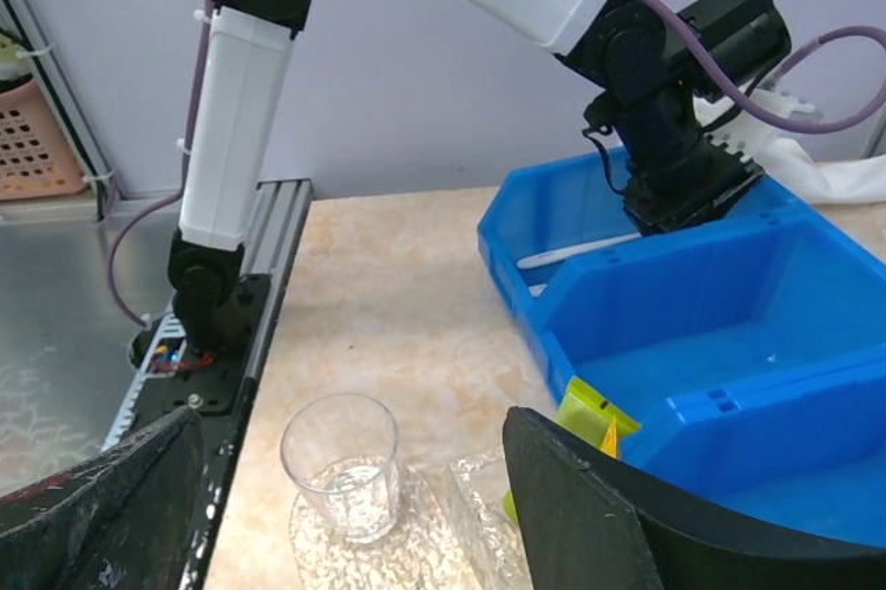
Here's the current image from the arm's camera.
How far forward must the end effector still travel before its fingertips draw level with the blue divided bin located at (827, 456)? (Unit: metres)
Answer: Roughly 0.129 m.
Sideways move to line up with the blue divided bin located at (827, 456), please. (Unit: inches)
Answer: Roughly 13.1 in to the right.
